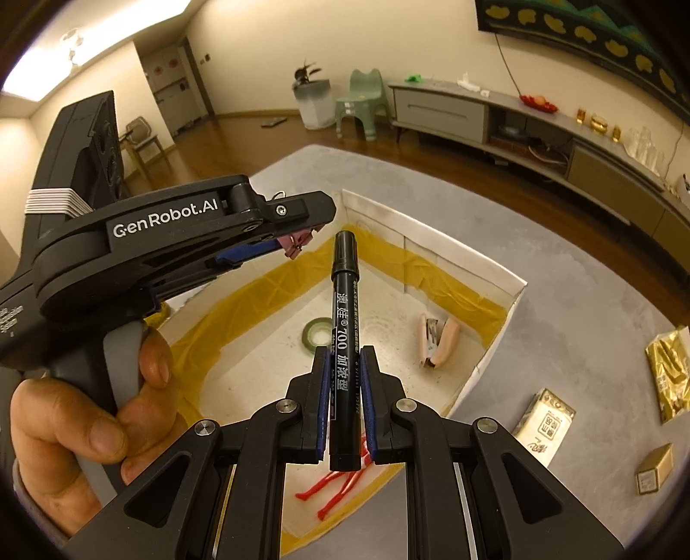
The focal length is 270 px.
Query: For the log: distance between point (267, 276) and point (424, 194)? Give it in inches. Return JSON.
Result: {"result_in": 13.3}
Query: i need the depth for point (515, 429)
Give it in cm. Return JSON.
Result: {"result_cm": 19.7}
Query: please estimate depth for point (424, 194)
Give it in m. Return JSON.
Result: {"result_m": 0.463}
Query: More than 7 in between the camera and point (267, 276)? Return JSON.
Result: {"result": true}
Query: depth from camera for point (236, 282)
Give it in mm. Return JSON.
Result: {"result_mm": 256}
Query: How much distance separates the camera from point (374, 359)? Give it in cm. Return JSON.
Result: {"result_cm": 10.8}
